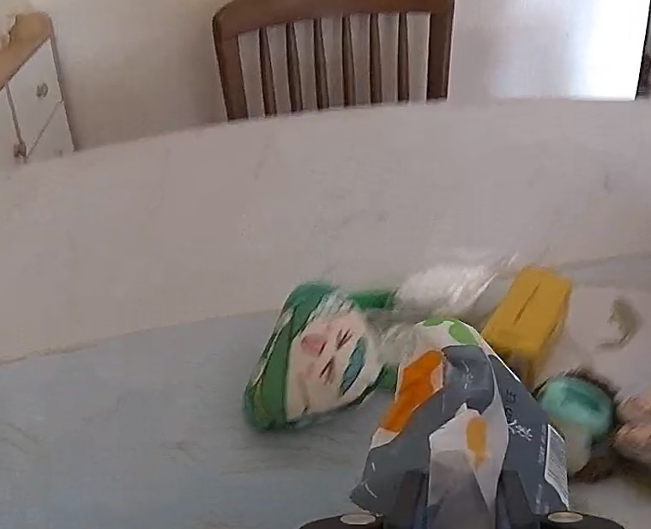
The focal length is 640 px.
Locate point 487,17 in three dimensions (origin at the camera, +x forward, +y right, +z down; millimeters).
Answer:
(1267, 321, -531)

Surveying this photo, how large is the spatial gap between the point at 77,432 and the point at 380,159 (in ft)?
1.113

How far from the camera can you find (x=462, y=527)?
5.01 inches

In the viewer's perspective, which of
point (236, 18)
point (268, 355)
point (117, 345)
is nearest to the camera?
point (268, 355)

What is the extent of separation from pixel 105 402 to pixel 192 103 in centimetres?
102.8

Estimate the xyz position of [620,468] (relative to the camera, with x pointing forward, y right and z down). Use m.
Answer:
(0.271, 0.138, 0.096)

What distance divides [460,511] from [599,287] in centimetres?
30.2

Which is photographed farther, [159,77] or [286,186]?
[159,77]

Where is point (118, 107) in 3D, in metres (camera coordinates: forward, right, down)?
(1.257, -0.435, -0.324)

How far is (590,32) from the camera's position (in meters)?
1.306

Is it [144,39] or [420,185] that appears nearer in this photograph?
[420,185]

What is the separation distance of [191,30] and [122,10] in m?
0.148

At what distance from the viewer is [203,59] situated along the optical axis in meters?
1.234

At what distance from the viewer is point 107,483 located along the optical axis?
300 mm

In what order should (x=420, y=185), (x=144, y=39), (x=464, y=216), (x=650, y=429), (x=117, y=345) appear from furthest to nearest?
(x=144, y=39) → (x=420, y=185) → (x=464, y=216) → (x=117, y=345) → (x=650, y=429)

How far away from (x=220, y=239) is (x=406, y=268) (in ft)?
0.461

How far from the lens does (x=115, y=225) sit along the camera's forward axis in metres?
0.505

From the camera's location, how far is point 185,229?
0.488 meters

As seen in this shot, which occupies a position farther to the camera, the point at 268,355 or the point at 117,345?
the point at 117,345

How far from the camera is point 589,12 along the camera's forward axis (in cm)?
128.1

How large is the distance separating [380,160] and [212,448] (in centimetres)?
31.6

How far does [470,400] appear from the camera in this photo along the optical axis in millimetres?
142

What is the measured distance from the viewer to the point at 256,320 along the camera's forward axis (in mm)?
392
